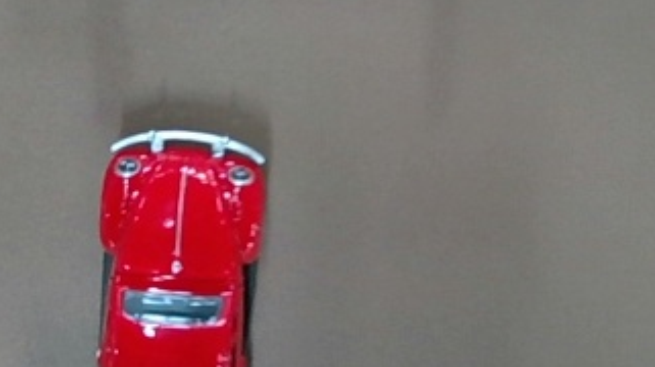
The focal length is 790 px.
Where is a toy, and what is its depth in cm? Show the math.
Location: (178, 319)
Edge pixels: (100, 315), (247, 323)
Apparent size = √((247 - 100)² + (323 - 315)²) = 147 px
Real size ≈ 4.0 cm
Distance from the camera = focal length · real size / apparent size = 790 · 4.0 / 147 = 21.5 cm
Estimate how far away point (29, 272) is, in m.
0.24
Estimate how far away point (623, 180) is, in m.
0.24
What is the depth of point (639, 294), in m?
0.24
